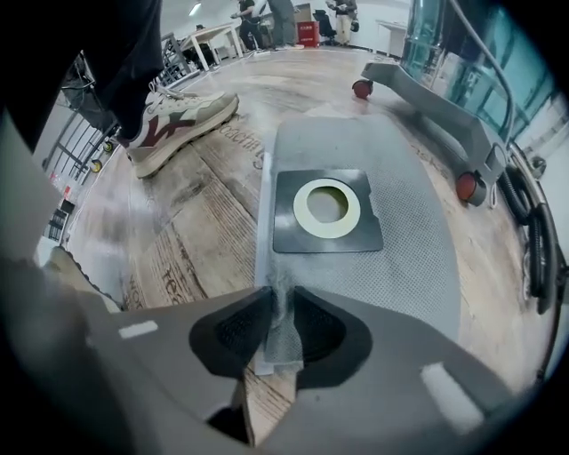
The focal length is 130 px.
[request] Measure the straight-line distance from the surface at column 356, row 178 to the surface at column 188, row 179. No need to be exact. Use a full sentence.
[reply] From the surface at column 356, row 178 to the surface at column 188, row 179 it is 23 cm.
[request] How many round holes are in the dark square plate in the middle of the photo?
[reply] One hole
[request] How far from the surface at column 259, row 263 is the surface at column 328, row 259? No need to be exact. Use a full sentence.
[reply] The actual distance between the surface at column 328, row 259 and the surface at column 259, row 263 is close to 6 cm.
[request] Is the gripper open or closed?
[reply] The gripper is nearly closed, with its jaws pinching the end of the grey item.
[request] How far away does the dust bag at column 404, row 259 sit from the point where this was shot? No need to be exact. Use a full sentence.
[reply] The depth of the dust bag at column 404, row 259 is 10 cm.
[request] How far does the surface at column 254, row 188 sit from the dust bag at column 404, row 259? No need to be exact. Use a full sentence.
[reply] Going straight from the dust bag at column 404, row 259 to the surface at column 254, row 188 covers 18 cm.
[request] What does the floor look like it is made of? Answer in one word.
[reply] Wood
